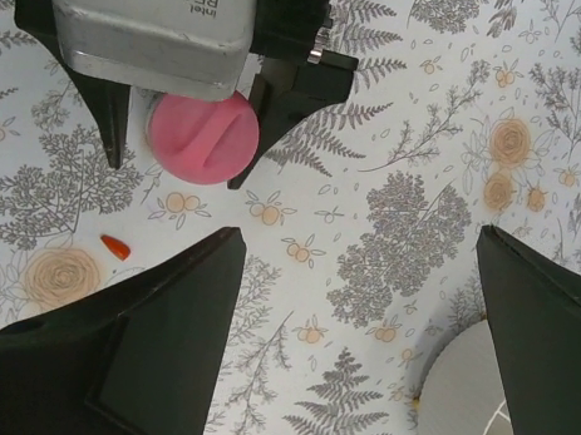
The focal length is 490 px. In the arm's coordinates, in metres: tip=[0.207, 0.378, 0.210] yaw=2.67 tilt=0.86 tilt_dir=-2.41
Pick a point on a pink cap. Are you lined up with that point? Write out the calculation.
Pink cap: pixel (203, 143)
Spot straight below the gripper: (250, 181)
Offset right in the picture ≈ -0.040 m
Offset up in the picture ≈ 0.028 m
Picture right, in the arm's axes = (cos(yaw), sin(yaw)) = (cos(2.67), sin(2.67)) = (-0.891, 0.454)
Picture up, in the arm's axes = (-sin(yaw), cos(yaw)) = (-0.454, -0.891)
Move = offset right × picture right + offset up × picture up = -0.040 × (-0.891, 0.454) + 0.028 × (-0.454, -0.891) = (0.023, -0.043) m
New position = tip + move = (0.207, 0.378) + (0.023, -0.043) = (0.230, 0.335) m
Length of the move = √(0.023² + (-0.043)²) = 0.049 m
Lined up (within 0.02 m)? 0.049 ≥ 0.02, so no
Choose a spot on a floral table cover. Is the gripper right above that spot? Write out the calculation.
Floral table cover: pixel (555, 25)
Spot straight below the gripper: (250, 181)
Offset right in the picture ≈ 0.245 m
Offset up in the picture ≈ 0.120 m
Picture right, in the arm's axes = (cos(yaw), sin(yaw)) = (cos(2.67), sin(2.67)) = (-0.891, 0.454)
Picture up, in the arm's axes = (-sin(yaw), cos(yaw)) = (-0.454, -0.891)
Move = offset right × picture right + offset up × picture up = 0.245 × (-0.891, 0.454) + 0.120 × (-0.454, -0.891) = (-0.273, 0.004) m
New position = tip + move = (0.207, 0.378) + (-0.273, 0.004) = (-0.066, 0.382) m
Length of the move = √((-0.273)² + 0.004²) = 0.273 m
Lined up (within 0.02 m)? 0.273 ≥ 0.02, so no
